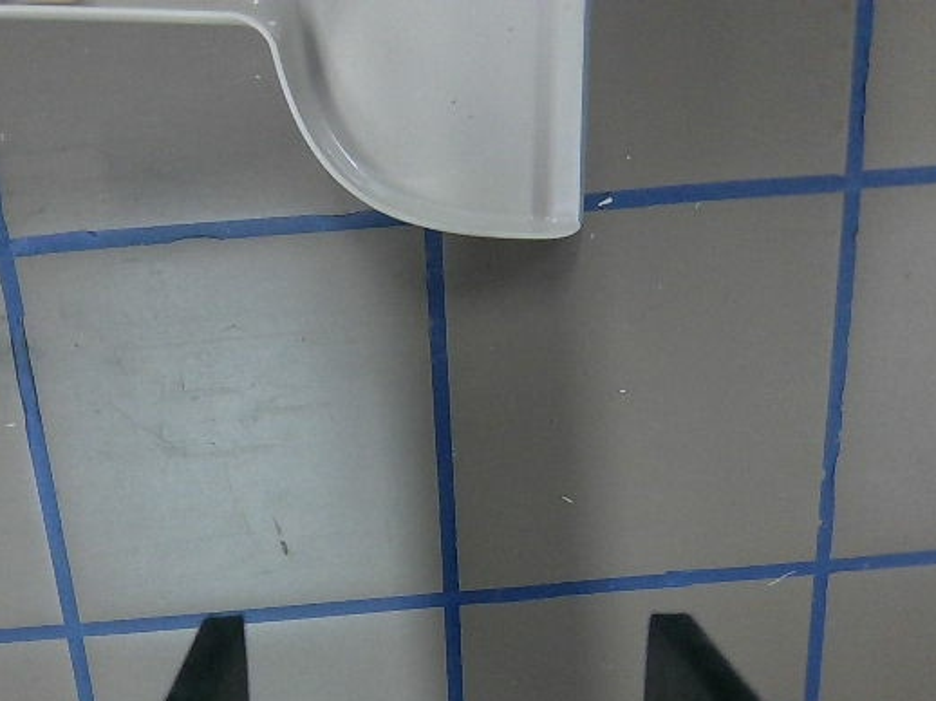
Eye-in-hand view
[INFO] wrist cam up-down from the gripper axis to the dustpan located at (439,107): 5.8 inches up
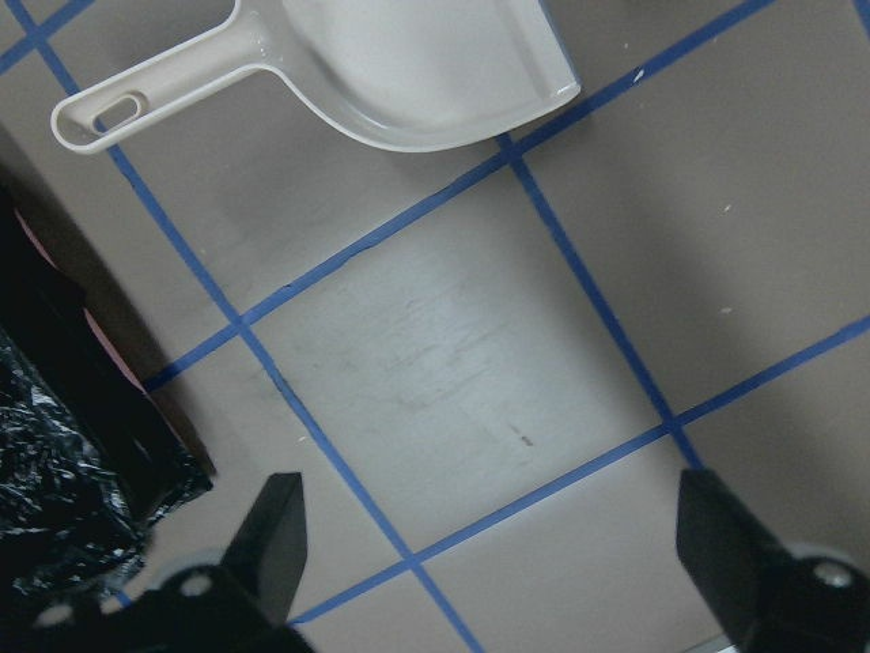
[INFO] wrist cam up-down from the gripper axis to the dustpan located at (409,75): 5.8 inches up
